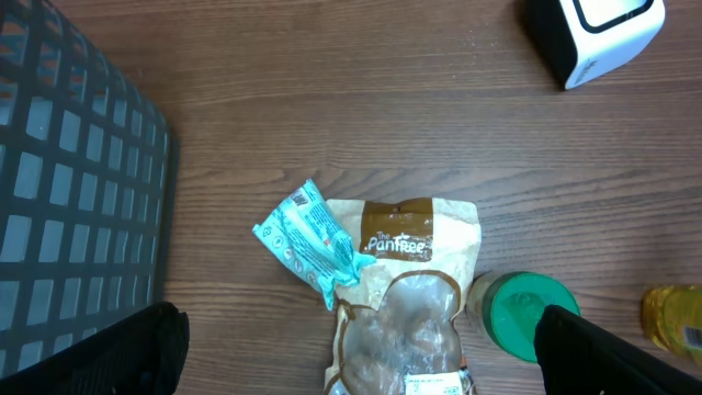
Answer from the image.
Q1. If the ribbed green lid at column 524, row 291 were in the middle of the frame, which direction, left or right, would the camera turn to put the snack pouch at column 398, row 356 there instead?
A1. left

Q2. Going left to right through the image, is the snack pouch at column 398, row 356 the first of the ribbed green lid at column 524, row 291 and the snack pouch at column 398, row 356 you would count?
A2. yes

